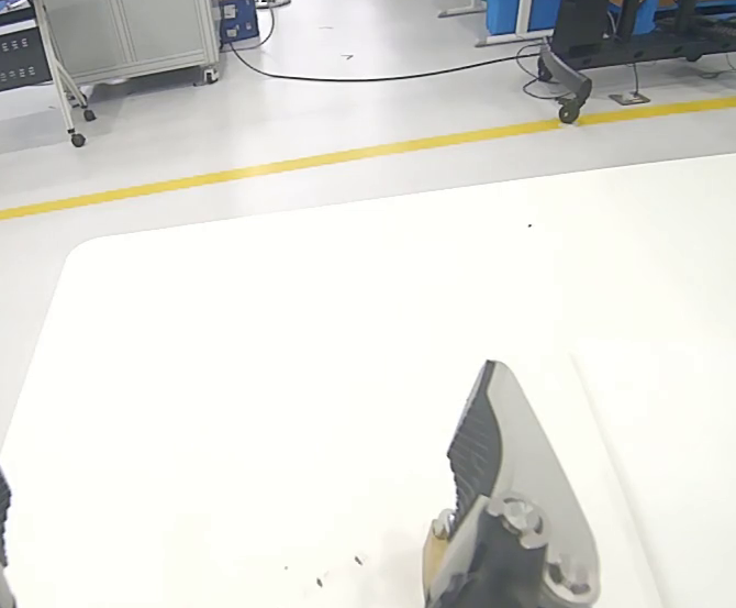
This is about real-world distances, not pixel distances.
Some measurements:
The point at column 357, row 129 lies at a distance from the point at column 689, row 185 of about 194.0cm.
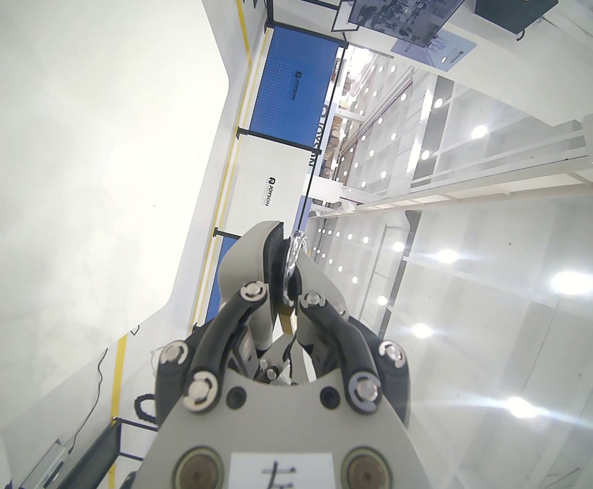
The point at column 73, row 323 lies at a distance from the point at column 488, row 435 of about 811.9cm.
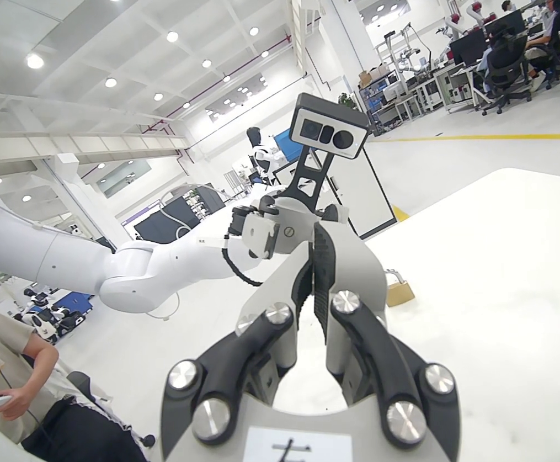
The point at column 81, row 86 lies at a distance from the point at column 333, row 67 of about 506.2cm.
